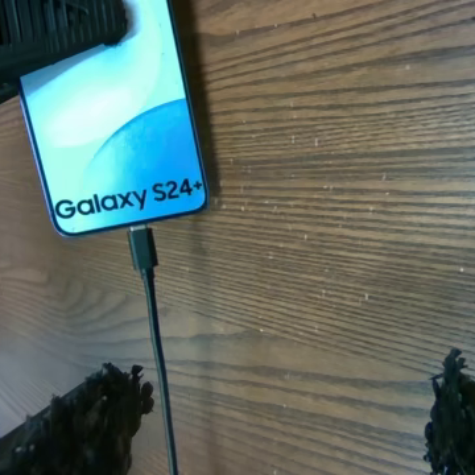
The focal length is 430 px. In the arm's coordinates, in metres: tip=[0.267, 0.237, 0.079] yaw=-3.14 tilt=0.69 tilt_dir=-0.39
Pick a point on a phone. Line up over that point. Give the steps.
Phone: pixel (104, 100)
Spot straight below the gripper: (432, 291)
Offset right in the picture ≈ -0.146 m
Offset up in the picture ≈ 0.077 m
Picture right, in the arm's axes = (cos(yaw), sin(yaw)) = (cos(-3.14), sin(-3.14)) = (-1.000, -0.002)
Picture up, in the arm's axes = (-sin(yaw), cos(yaw)) = (0.002, -1.000)
Move = offset right × picture right + offset up × picture up = -0.146 × (-1.000, -0.002) + 0.077 × (0.002, -1.000) = (0.146, -0.077) m
Goal = tip + move = (0.267, 0.237) + (0.146, -0.077) = (0.413, 0.160) m
Length of the move = √(0.146² + (-0.077)²) = 0.165 m
Lined up to begin with (within 0.02 m)? 0.165 ≥ 0.02, so no
